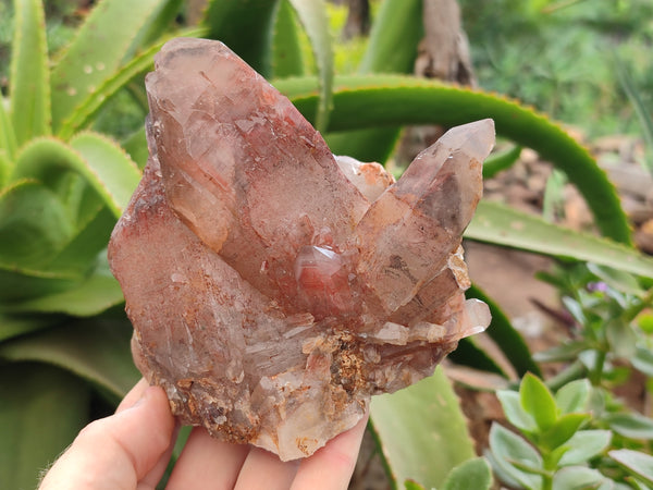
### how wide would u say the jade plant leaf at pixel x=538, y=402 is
around 0.018 m

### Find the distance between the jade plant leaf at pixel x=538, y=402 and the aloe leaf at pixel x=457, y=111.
around 0.252 m

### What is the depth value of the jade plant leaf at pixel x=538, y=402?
around 0.563 m

